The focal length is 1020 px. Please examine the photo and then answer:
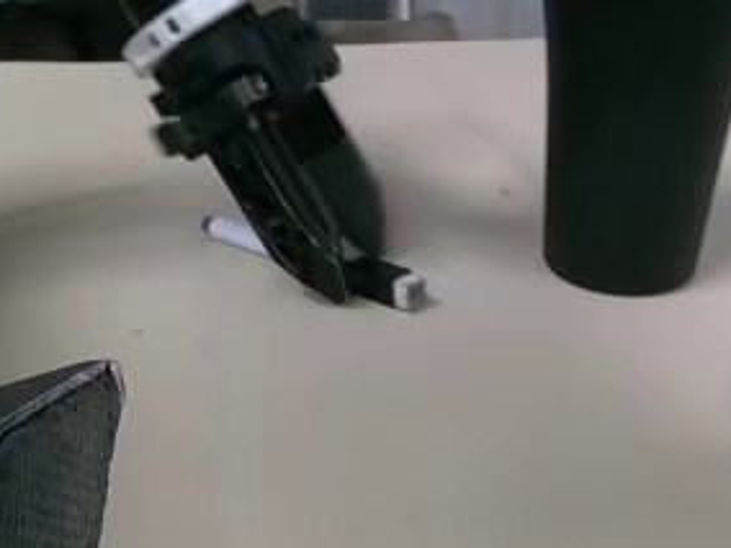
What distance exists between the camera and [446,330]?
355 millimetres

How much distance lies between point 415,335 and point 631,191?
91 mm

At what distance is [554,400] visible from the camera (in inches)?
12.36

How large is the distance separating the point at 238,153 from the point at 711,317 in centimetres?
17.8

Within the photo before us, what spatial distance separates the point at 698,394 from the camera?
12.46 inches

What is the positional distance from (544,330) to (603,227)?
0.045 meters

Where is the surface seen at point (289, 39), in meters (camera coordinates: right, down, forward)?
(-0.026, -0.082, 0.361)

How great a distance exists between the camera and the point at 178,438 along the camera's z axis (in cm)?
29.5

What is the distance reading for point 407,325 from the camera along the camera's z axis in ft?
1.177

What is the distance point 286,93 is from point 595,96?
0.346ft

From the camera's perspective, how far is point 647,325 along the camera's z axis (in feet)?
1.176

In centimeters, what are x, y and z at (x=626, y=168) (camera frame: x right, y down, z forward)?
(9.1, -3.7, 35.5)

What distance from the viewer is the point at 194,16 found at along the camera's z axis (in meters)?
0.346

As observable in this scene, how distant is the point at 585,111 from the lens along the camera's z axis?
35.2cm

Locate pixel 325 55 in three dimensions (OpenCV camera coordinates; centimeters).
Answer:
(-1.4, -7.9, 37.4)

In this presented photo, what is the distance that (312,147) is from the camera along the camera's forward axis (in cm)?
36.9
